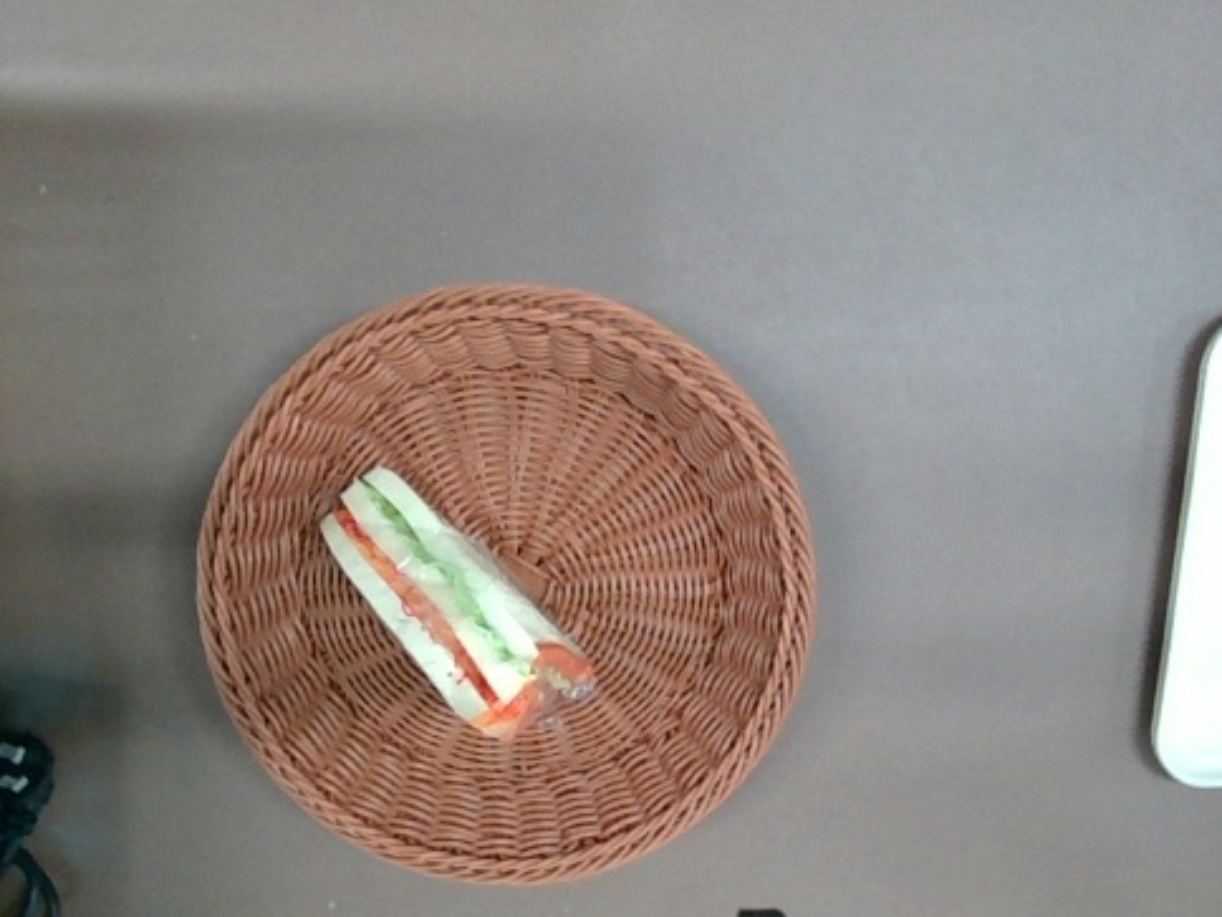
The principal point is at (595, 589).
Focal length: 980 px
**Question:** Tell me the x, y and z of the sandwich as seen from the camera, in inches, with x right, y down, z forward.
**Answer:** (-1.7, 1.0, 16.1)

